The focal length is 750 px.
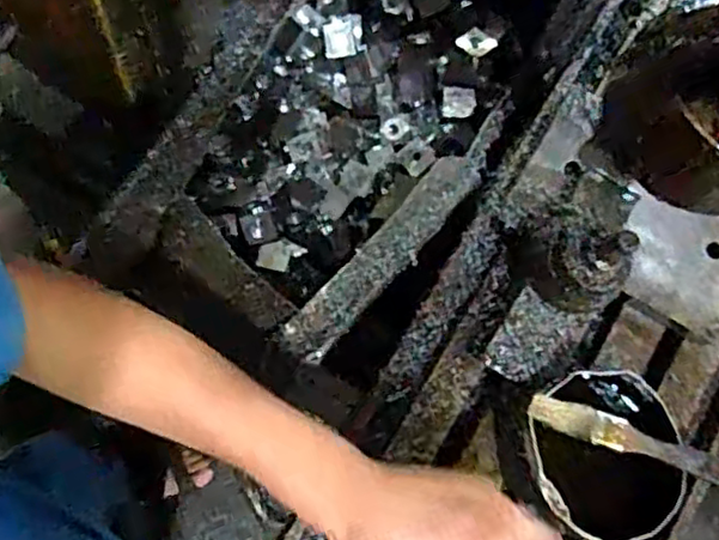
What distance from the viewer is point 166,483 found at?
50.81 inches

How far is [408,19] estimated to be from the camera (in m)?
0.697

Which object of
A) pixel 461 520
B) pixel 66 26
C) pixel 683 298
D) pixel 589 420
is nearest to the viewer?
pixel 461 520

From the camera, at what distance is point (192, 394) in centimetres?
39.0

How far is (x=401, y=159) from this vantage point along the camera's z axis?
697 mm

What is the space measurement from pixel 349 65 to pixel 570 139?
8.44 inches

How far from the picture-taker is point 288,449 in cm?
38.9

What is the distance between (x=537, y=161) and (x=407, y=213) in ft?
0.370

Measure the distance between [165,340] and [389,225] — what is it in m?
0.210

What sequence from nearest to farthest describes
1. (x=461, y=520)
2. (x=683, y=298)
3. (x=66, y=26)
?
1. (x=461, y=520)
2. (x=683, y=298)
3. (x=66, y=26)

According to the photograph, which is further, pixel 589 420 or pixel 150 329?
pixel 589 420

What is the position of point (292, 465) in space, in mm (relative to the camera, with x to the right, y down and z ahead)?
(-36, 100, 385)

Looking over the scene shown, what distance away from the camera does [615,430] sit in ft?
1.633

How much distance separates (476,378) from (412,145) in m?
0.247

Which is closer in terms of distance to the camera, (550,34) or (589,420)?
(589,420)

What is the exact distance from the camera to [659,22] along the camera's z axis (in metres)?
0.646

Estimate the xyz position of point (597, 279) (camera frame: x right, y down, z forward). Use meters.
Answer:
(0.147, 0.005, 0.482)

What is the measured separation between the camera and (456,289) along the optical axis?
0.575 metres

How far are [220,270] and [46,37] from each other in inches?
11.75

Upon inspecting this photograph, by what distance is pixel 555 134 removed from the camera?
0.580 metres

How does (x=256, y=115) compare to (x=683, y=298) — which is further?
(x=256, y=115)

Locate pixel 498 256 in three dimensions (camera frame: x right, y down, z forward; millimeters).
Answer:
(104, -11, 582)

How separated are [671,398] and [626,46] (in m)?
0.292
